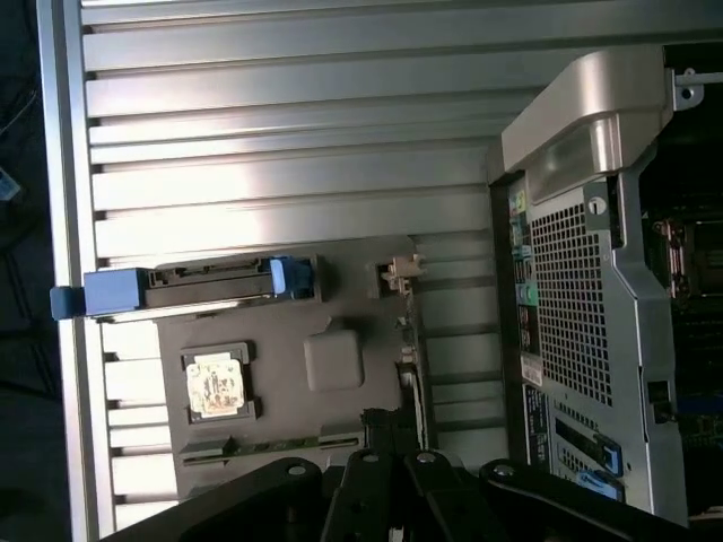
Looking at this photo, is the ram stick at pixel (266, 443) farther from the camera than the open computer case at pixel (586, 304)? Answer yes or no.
yes
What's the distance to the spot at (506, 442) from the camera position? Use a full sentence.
From the lens, the spot at (506, 442) is about 36.9 cm away.
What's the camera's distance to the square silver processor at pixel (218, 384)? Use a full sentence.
From where the picture was taken, the square silver processor at pixel (218, 384) is about 34.8 cm away.
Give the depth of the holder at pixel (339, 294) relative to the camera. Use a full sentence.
The holder at pixel (339, 294) lies at roughly 36.3 cm from the camera.
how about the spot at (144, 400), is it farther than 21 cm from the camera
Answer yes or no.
yes
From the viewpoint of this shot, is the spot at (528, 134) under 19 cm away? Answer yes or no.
no
